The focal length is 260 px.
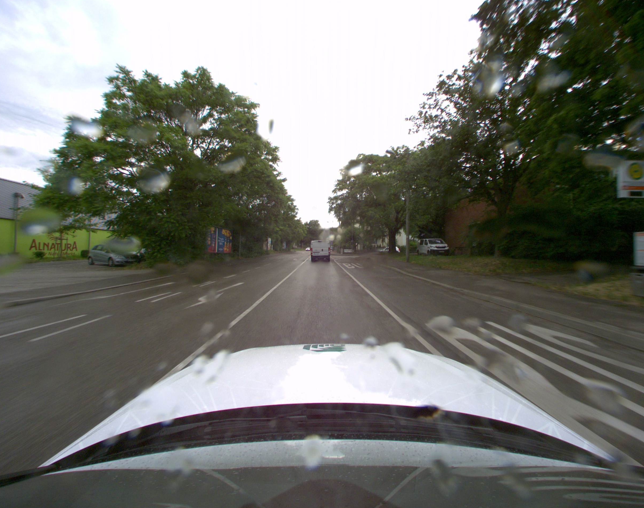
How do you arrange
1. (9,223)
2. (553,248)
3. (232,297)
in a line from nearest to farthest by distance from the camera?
1. (232,297)
2. (553,248)
3. (9,223)

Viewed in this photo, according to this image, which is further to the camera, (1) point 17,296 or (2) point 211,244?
(2) point 211,244

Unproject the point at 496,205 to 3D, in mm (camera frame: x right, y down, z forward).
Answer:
(11019, -3029, 16352)

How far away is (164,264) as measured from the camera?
17440mm

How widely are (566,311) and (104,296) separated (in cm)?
1238

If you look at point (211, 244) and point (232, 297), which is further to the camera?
point (211, 244)

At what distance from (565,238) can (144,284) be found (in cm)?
2033

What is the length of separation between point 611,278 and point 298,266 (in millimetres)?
17122

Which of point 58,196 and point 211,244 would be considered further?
point 211,244

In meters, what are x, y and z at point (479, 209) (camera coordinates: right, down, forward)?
(14.49, -4.07, 23.86)

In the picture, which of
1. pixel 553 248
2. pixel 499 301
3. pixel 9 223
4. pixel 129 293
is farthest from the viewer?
pixel 9 223

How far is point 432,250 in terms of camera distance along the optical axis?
25.3m

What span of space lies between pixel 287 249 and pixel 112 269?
59.8 metres

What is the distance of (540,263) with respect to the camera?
1339 centimetres

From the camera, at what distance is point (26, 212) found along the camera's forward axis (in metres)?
22.1

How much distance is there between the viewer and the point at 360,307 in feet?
21.9

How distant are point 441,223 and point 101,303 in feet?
102

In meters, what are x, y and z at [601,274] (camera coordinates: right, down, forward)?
(10.75, 0.76, 10.04)

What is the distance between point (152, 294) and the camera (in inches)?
335

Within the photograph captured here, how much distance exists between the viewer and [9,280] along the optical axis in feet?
35.1

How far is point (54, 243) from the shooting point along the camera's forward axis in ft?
89.3

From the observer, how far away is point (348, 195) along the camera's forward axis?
30.0 m

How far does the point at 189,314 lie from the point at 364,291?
17.8 ft
